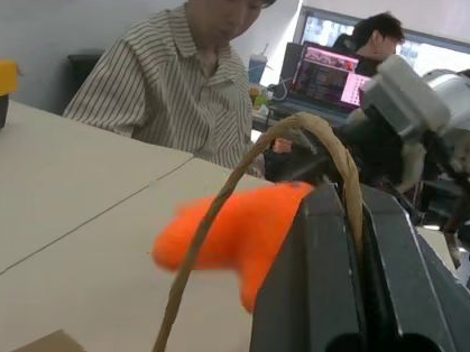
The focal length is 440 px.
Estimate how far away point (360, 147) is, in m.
0.282
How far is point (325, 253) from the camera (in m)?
0.065
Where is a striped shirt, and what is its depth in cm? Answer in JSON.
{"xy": [149, 92], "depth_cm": 93.3}
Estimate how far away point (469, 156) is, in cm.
34.0
